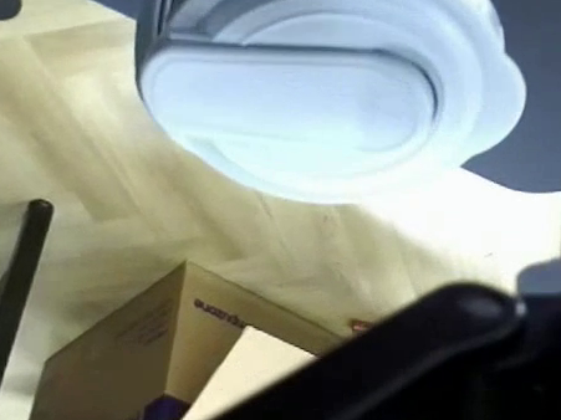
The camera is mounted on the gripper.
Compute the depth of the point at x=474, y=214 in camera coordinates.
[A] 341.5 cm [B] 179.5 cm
[B]
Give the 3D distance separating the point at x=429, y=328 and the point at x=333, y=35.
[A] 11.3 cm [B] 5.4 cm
[A]
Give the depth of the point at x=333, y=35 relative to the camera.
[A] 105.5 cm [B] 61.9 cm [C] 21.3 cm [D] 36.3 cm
[C]
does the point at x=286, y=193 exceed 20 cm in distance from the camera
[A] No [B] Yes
[B]
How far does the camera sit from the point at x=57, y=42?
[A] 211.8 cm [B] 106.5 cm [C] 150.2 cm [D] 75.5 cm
[C]
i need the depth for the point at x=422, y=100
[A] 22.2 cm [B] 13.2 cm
[A]
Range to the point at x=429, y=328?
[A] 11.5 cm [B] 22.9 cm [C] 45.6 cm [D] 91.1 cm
[A]
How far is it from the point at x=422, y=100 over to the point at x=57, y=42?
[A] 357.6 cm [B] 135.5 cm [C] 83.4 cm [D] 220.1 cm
[B]
